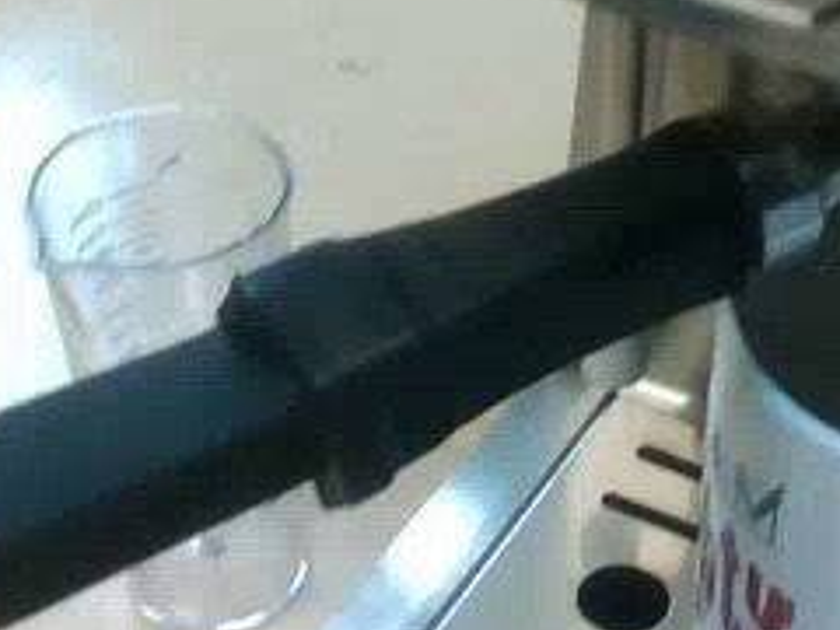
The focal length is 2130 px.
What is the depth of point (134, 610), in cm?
48.8
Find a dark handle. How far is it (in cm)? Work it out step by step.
Position in the image: (355, 351)
Opposite edges: (295, 257), (399, 463)
Apparent size = √((399 − 295)² + (463 − 257)²) = 231 px
Actual size ≈ 3.0 cm
Distance from the camera = focal length × actual size / apparent size = 2130 × 3.0 / 231 = 27.7 cm
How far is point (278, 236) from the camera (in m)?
0.42
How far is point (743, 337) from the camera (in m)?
0.34
